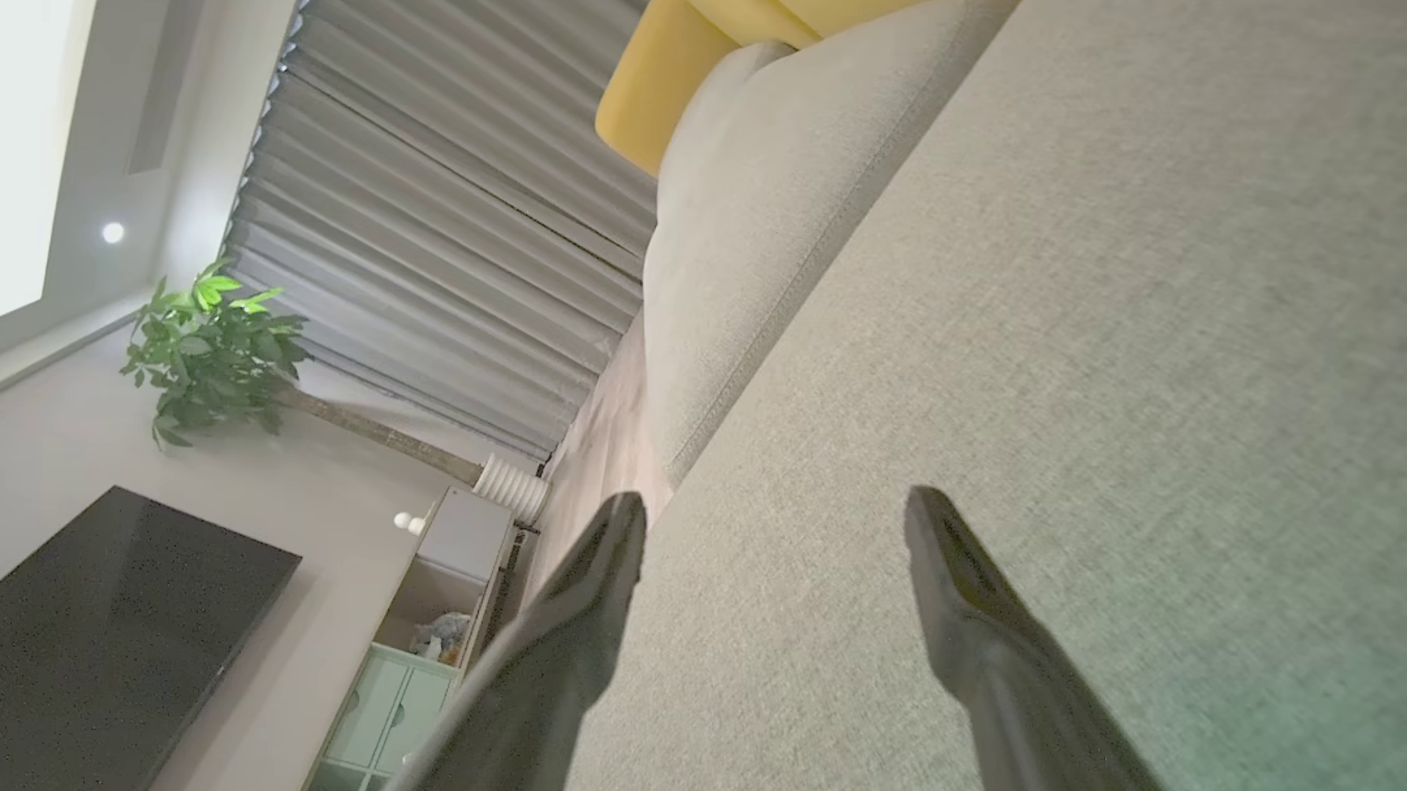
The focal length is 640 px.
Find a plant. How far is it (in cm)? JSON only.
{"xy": [207, 355], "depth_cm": 268.4}
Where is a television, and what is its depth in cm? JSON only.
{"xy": [90, 668], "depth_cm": 185.8}
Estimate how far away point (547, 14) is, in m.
2.973
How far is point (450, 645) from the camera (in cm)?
260.4
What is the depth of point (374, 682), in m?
2.128
